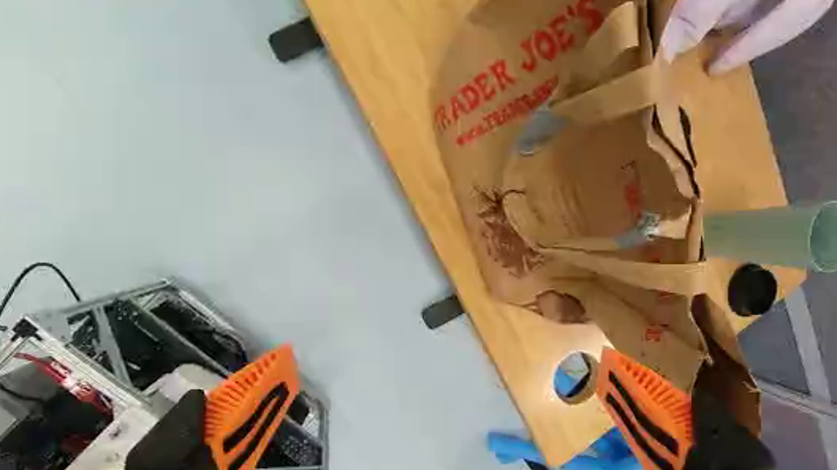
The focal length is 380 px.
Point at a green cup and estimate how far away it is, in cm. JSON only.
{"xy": [806, 236], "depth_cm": 44.4}
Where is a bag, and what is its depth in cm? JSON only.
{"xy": [578, 190], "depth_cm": 36.9}
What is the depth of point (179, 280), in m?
1.003
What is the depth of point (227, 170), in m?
1.006
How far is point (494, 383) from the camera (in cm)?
130.3
